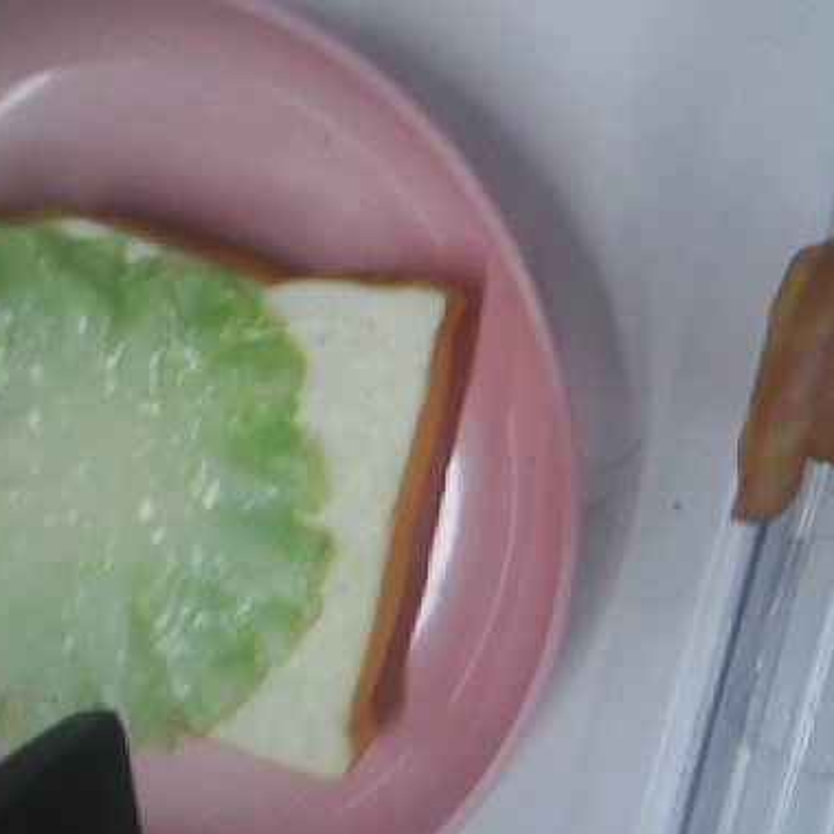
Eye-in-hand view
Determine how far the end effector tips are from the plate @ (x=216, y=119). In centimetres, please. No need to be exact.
18 centimetres.

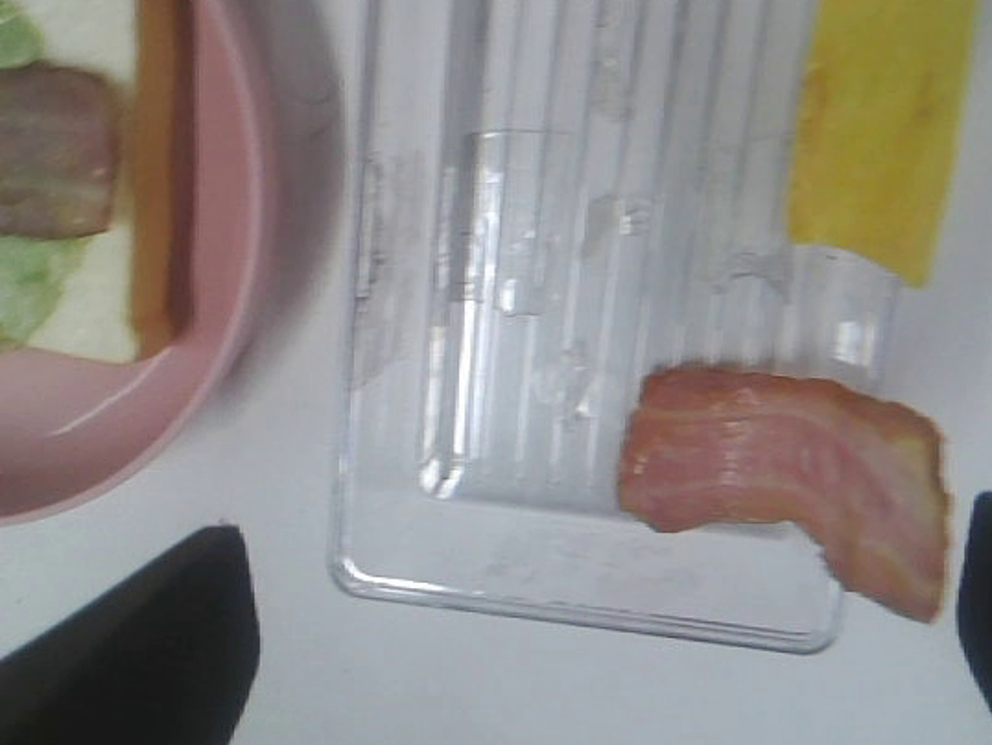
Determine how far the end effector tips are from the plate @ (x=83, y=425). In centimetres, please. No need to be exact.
23 centimetres.

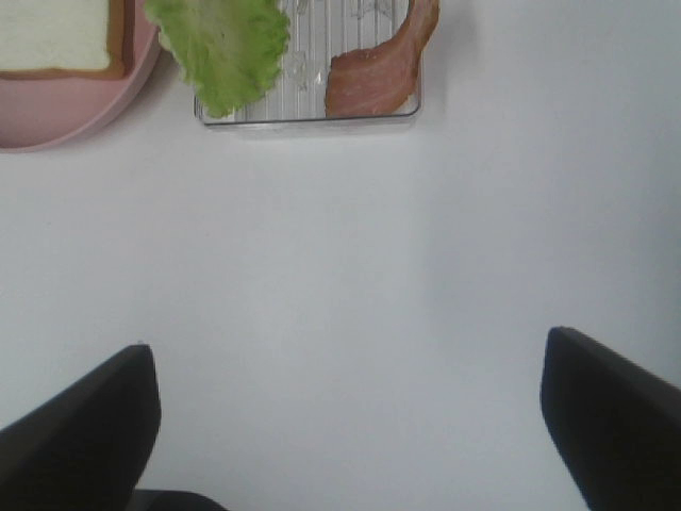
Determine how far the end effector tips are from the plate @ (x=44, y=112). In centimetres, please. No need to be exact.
34 centimetres.

